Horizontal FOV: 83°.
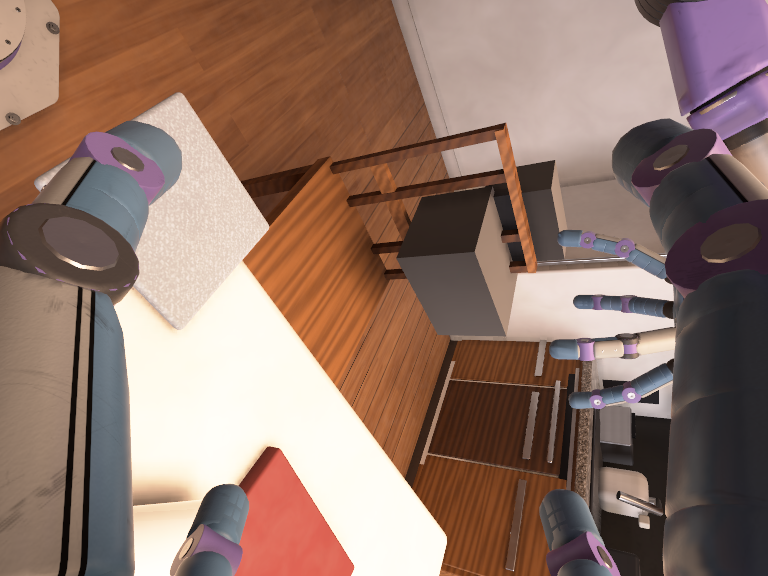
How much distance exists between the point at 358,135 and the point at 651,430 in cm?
263.3

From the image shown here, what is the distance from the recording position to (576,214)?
2.613 m

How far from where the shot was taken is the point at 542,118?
266.2 centimetres

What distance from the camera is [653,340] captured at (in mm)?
447

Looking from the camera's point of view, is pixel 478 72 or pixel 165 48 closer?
pixel 165 48

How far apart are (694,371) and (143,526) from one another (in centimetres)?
40.6

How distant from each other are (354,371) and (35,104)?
1491 millimetres

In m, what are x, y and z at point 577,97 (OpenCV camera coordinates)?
(1.131, -1.114, 2.511)

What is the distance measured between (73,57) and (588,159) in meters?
2.676

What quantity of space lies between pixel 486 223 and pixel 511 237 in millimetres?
132

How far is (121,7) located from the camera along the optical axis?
1.157 metres

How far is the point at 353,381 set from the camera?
6.649ft

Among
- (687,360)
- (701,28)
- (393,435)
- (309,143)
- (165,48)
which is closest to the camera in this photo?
(687,360)

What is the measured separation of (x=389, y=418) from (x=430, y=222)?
1485 millimetres

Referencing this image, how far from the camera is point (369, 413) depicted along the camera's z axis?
213.5cm

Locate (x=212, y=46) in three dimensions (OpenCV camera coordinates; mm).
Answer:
(-561, -790, 1405)

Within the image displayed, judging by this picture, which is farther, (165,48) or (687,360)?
(165,48)

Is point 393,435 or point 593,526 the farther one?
point 393,435

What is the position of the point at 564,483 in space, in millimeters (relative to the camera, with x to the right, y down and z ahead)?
(874, 947, 2080)

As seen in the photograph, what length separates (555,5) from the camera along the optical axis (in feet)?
7.367

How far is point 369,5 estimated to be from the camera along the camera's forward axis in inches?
89.48

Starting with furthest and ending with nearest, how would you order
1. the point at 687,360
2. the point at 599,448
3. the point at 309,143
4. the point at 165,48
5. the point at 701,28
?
the point at 599,448 > the point at 309,143 > the point at 165,48 > the point at 701,28 > the point at 687,360

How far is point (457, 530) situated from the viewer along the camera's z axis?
2108mm
